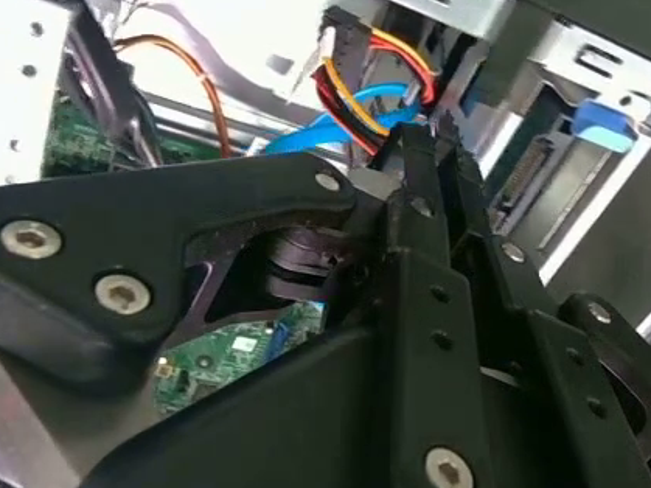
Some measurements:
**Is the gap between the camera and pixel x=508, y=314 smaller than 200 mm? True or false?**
True

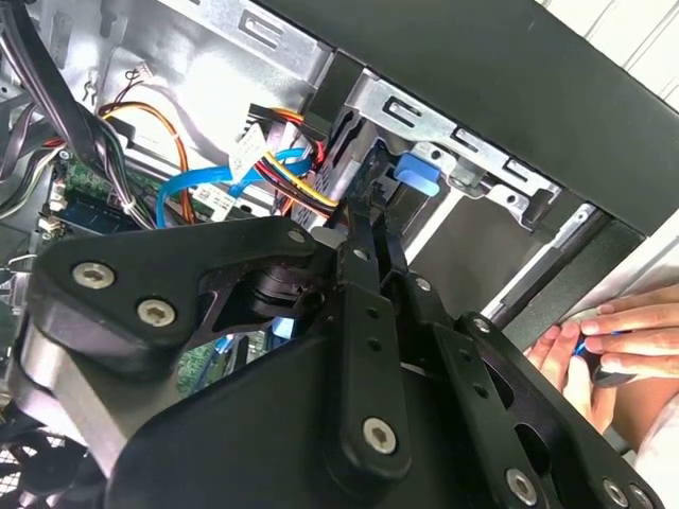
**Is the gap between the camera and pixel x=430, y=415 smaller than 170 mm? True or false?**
True

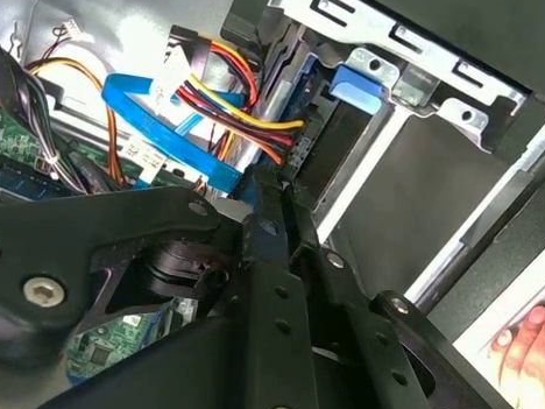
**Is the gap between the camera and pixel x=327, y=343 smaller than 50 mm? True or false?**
False

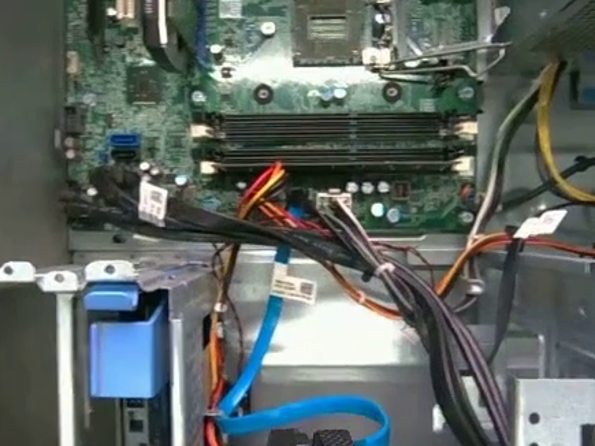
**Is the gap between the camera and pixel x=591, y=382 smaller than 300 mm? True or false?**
True

